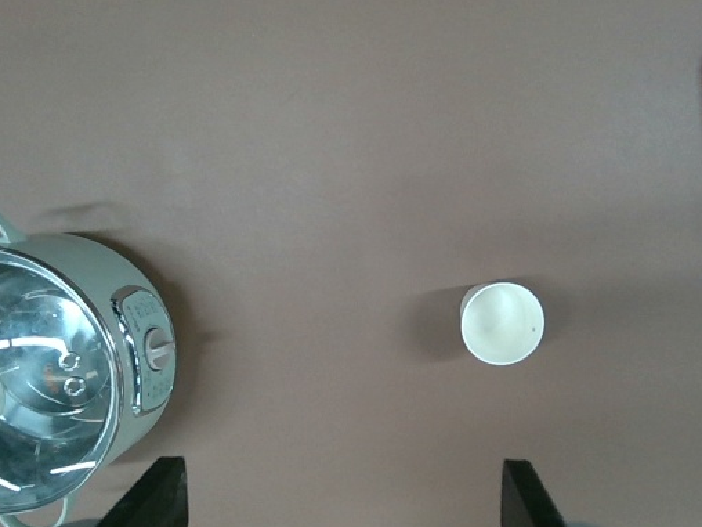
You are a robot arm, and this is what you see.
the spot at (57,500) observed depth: 48 cm
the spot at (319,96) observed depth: 56 cm
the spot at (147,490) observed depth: 13 cm
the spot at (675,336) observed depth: 56 cm
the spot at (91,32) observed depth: 57 cm
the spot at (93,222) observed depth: 59 cm
